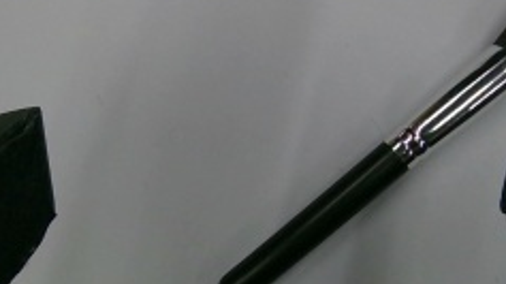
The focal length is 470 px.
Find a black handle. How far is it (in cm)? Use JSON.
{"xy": [378, 169], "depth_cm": 14.7}
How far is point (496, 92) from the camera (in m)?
0.14
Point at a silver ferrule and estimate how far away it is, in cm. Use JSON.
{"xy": [500, 69], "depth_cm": 14.4}
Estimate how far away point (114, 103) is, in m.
0.18
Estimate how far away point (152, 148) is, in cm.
17.3
